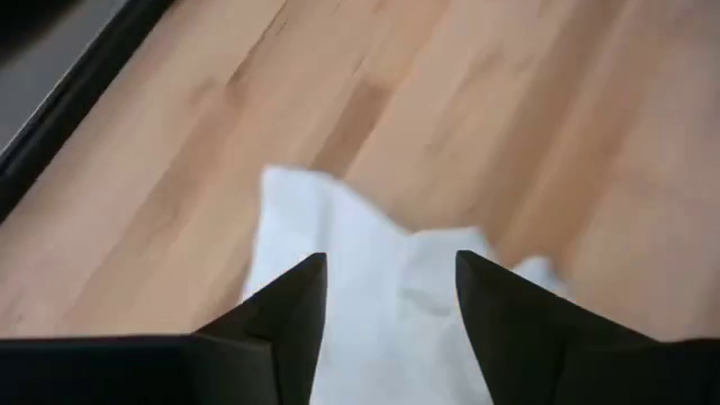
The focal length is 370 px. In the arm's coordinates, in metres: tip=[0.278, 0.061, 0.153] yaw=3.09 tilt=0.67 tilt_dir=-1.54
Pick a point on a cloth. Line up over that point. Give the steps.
Cloth: at (383, 304)
Where the gripper would land: (391, 301)
Gap right in the picture: about -0.006 m
Gap up in the picture: about -0.002 m
Picture right, in the arm's axes = (cos(yaw), sin(yaw)) = (cos(3.09), sin(3.09)) = (-0.999, 0.052)
Picture up, in the arm's axes = (-sin(yaw), cos(yaw)) = (-0.052, -0.999)
Move = gap right * picture right + gap up * picture up = -0.006 * (-0.999, 0.052) + (-0.002) * (-0.052, -0.999) = (0.006, 0.002) m
Goal = tip + move = (0.278, 0.061) + (0.006, 0.002) = (0.284, 0.063) m
Distance to move = sqrt(0.006^2 + 0.002^2) = 0.006 m
Lined up to begin with (within 0.02 m)? 0.006 < 0.02, so yes
